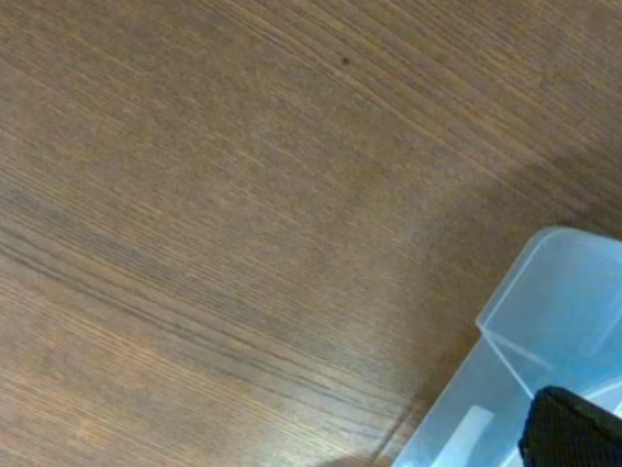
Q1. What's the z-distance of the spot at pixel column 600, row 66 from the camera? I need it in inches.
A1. About 13.4 inches.

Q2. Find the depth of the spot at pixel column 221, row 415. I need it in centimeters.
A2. About 35.2 centimeters.

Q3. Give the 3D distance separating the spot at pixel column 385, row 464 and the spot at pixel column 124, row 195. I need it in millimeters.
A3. About 225 millimeters.

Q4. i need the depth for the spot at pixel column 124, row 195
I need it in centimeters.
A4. About 31.0 centimeters.

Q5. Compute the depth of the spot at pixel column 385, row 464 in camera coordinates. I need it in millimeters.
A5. About 380 millimeters.

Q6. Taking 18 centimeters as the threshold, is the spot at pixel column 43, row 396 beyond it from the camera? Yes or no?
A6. Yes.

